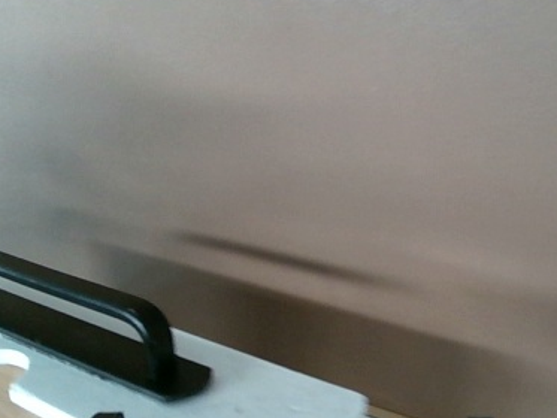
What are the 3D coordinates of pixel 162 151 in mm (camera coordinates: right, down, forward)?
(-85, -42, 441)

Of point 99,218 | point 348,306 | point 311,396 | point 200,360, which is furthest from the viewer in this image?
point 99,218

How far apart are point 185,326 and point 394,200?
21.9 cm

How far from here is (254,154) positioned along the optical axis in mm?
394

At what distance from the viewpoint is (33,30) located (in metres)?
0.489

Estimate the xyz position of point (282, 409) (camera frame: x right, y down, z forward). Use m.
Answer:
(0.002, 0.086, 0.247)

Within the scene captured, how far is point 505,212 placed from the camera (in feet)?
1.007

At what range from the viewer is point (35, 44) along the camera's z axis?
492 mm

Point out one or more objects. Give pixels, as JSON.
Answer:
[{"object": "black wire handle", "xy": [66, 321]}]

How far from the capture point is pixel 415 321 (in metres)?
0.356

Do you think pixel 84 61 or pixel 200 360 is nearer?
pixel 200 360

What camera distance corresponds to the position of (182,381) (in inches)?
10.18

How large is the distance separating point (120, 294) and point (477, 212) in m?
0.193

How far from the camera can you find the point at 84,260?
0.528 meters

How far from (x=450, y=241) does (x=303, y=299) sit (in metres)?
0.117

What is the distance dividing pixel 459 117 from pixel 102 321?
0.722 feet

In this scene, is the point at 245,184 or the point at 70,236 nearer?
the point at 245,184

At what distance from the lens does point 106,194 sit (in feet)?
1.603
